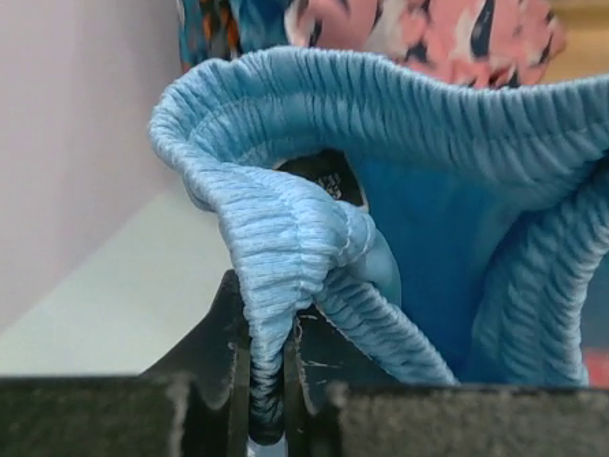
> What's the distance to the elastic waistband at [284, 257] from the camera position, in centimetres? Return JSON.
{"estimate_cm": 10.7}
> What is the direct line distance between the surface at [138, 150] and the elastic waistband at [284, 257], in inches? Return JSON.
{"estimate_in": 29.5}
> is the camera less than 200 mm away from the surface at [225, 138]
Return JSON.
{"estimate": true}
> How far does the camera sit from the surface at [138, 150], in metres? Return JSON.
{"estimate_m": 0.804}
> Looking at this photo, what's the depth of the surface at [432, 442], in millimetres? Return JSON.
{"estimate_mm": 33}
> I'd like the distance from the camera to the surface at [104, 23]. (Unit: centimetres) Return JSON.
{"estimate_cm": 67.7}
